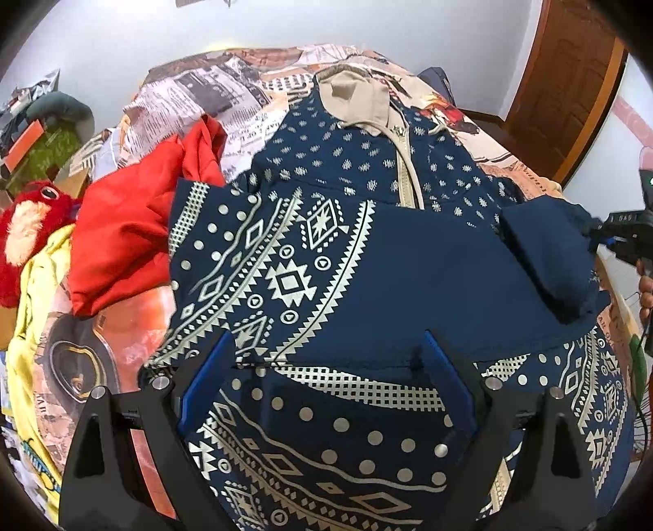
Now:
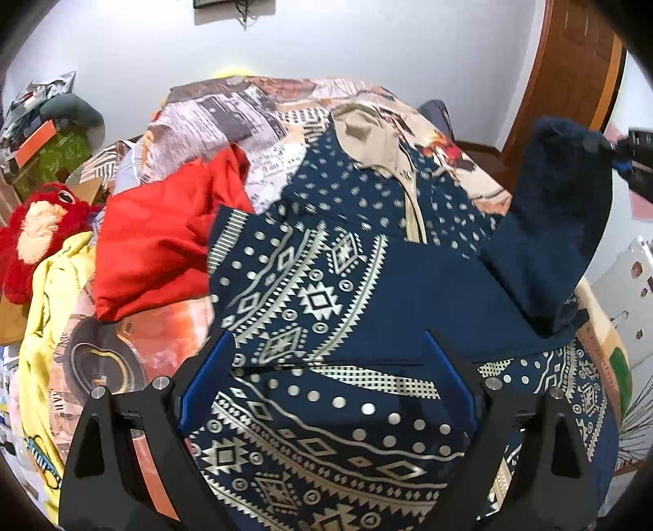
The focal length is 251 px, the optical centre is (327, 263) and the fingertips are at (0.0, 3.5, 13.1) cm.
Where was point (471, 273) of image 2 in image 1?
[479, 245]
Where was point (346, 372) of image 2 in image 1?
[317, 375]
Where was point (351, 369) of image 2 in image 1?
[322, 372]
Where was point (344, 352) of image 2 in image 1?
[314, 349]
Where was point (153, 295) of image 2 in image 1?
[124, 285]
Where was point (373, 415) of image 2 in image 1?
[347, 433]
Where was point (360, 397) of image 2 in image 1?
[332, 409]
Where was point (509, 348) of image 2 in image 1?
[527, 341]
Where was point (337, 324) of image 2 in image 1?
[310, 312]
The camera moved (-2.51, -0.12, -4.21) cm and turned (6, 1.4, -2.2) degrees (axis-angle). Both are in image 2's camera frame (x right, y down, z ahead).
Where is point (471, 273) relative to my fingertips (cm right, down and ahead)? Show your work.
In image 1: (479, 245)
Lens distortion: too large to triangulate
Depth by eye: about 24.4 cm
Right of the camera: about 15.9 cm
Down from the camera: about 1.1 cm
Offset = (right, down, depth) - fingertips = (15.9, 1.1, 24.4) - (0.0, 3.5, 13.1) = (15.9, -2.4, 11.3) cm
Between the fingers? no
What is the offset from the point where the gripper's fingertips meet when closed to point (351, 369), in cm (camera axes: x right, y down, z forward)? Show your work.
In image 1: (322, 372)
Lens distortion: small
Without the rotation = (322, 372) rotated by (-6, -1.4, 2.2) degrees = (310, 405)
Parallax in x = 310 - 351 = -41 px
Pixels from centre = 310 - 327 = -17 px
Depth = (focal length * move right - pixels from centre * move ahead) / parallax = (251 * (-2.51) - (-17) * (-4.21)) / (-41) = (-630.01 - 71.57) / (-41) = -701.58 / (-41) = 17.1 cm
Right of the camera: about 1.7 cm
Down from the camera: about 7.8 cm
Offset = (right, down, depth) - fingertips = (1.7, 7.8, 17.1) - (0.0, 3.5, 13.1) = (1.7, 4.3, 4.0) cm
Between the fingers? no
